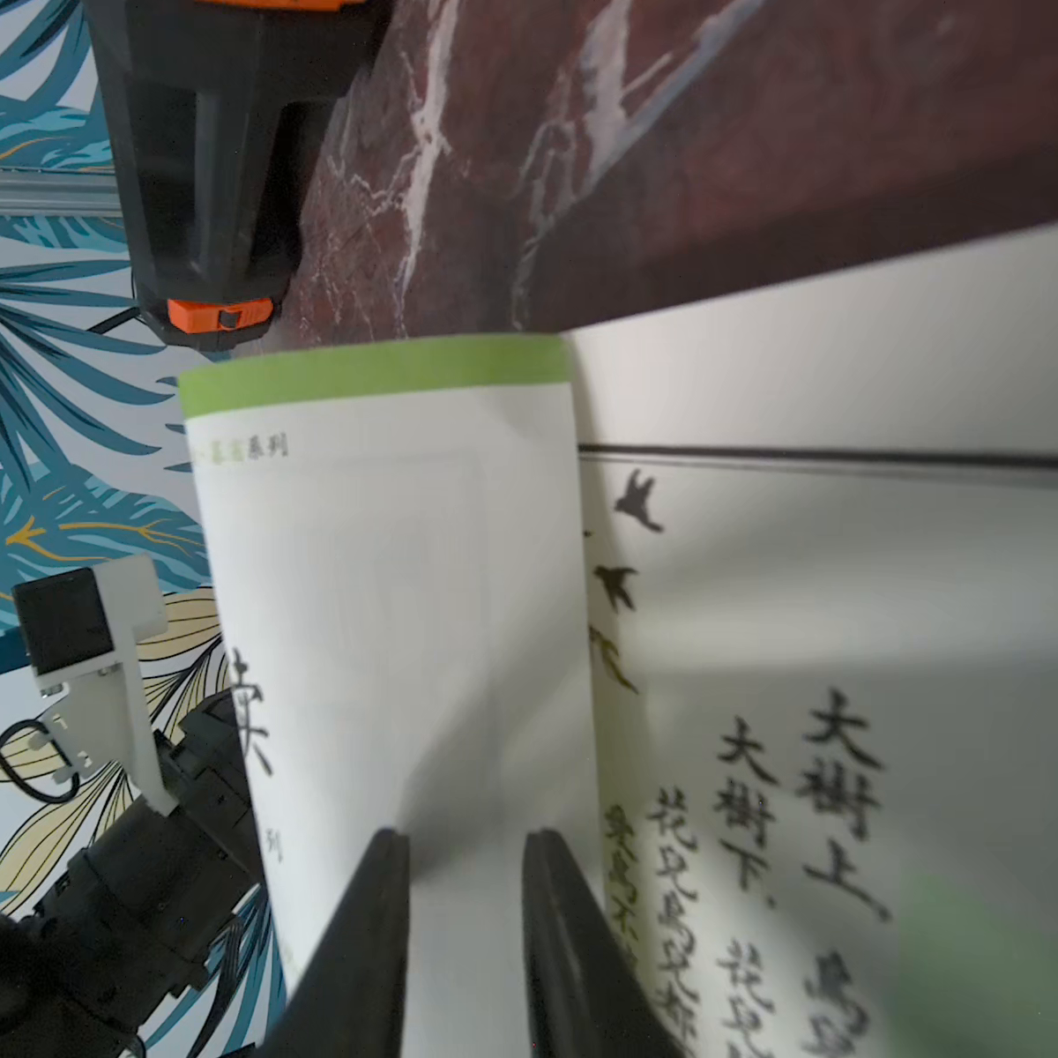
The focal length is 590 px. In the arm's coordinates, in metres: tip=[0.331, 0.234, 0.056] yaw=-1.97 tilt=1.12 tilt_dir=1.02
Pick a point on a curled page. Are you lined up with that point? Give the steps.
Curled page: at (391, 596)
Where the gripper would land if it went straight down: (519, 836)
Error right in the picture ≈ -0.017 m
Error up in the picture ≈ 0.036 m
Picture right, in the arm's axes = (cos(yaw), sin(yaw)) = (cos(-1.97), sin(-1.97)) = (-0.389, -0.921)
Picture up, in the arm's axes = (-sin(yaw), cos(yaw)) = (0.921, -0.389)
Move = error right × picture right + error up × picture up = -0.017 × (-0.389, -0.921) + 0.036 × (0.921, -0.389) = (0.040, 0.002) m
Target = tip + move = (0.331, 0.234) + (0.040, 0.002) = (0.371, 0.236) m
Distance to move = √(0.040² + 0.002²) = 0.040 m
Lined up (within 0.02 m)? 0.040 ≥ 0.02, so no
